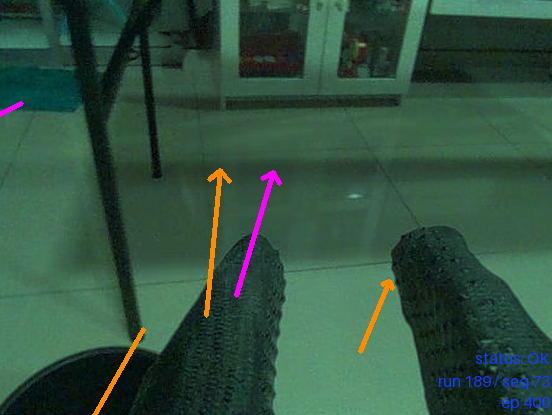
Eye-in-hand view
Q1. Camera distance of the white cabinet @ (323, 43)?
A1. 1.701 meters

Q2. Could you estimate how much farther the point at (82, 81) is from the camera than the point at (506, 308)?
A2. 0.658 meters

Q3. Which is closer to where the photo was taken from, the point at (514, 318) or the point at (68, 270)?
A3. the point at (514, 318)

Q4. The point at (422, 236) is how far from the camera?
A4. 0.092 meters

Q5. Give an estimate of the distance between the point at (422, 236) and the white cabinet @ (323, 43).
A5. 1.710 meters

